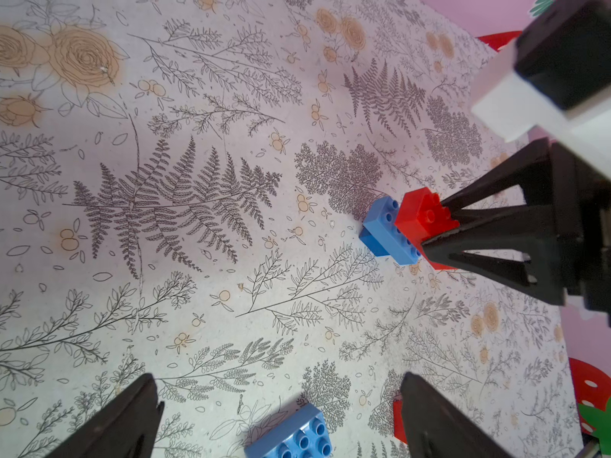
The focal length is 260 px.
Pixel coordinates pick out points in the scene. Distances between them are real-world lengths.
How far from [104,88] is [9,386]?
186 mm

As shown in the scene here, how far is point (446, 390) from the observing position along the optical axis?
1.046ft

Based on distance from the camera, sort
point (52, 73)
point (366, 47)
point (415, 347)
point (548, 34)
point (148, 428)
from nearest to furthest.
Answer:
point (148, 428)
point (548, 34)
point (52, 73)
point (415, 347)
point (366, 47)

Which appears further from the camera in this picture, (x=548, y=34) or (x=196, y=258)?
(x=196, y=258)

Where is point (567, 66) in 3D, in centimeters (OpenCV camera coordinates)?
(8.5, -5.0, 9.4)

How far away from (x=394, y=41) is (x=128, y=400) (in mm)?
459

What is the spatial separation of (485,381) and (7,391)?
486 millimetres

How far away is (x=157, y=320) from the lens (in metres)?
0.170

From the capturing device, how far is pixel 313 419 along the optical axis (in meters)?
0.200

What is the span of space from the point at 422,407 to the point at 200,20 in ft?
0.969

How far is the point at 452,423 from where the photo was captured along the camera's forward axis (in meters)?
0.069

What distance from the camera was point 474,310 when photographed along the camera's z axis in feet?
1.236

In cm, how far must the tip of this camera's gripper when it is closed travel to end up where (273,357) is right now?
12.9

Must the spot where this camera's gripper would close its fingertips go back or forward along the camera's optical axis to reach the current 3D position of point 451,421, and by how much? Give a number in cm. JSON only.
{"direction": "back", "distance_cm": 2.3}

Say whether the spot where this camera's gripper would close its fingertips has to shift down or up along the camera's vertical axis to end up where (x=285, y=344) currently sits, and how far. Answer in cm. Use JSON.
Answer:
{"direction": "down", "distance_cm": 4.0}

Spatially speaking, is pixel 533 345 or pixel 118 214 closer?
pixel 118 214

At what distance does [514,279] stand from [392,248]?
0.099m

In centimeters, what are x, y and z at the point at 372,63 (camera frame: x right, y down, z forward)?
(8.3, -19.7, 34.2)

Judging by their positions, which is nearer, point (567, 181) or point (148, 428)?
point (148, 428)

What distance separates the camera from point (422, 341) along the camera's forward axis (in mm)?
310

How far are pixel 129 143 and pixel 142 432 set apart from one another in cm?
17.6

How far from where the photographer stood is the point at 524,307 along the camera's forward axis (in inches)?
17.82

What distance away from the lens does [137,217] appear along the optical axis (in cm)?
17.4

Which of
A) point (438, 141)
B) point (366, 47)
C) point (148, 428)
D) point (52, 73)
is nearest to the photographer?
point (148, 428)

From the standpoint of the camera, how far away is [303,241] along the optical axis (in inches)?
9.65

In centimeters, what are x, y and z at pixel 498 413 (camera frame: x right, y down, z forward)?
(26.3, 23.8, 36.8)

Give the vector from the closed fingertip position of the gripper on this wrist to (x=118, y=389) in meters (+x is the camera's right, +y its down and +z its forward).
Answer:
(-0.112, 0.043, 0.059)
